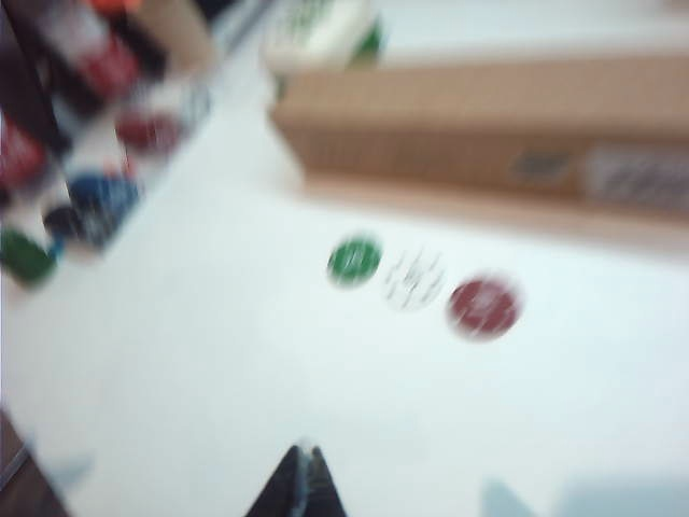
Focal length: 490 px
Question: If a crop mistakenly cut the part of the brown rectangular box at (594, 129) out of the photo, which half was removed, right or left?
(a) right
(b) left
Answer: a

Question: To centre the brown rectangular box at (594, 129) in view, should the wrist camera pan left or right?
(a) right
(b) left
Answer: a

